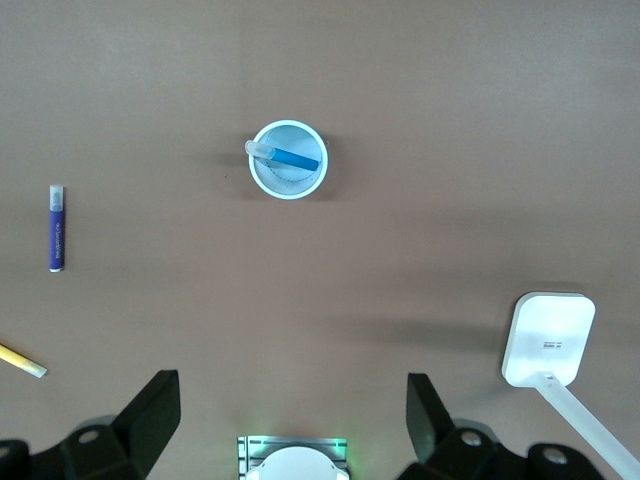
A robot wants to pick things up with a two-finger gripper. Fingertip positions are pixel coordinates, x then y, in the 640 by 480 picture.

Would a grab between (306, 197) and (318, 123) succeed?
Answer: Yes

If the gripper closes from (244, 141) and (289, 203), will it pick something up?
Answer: Yes

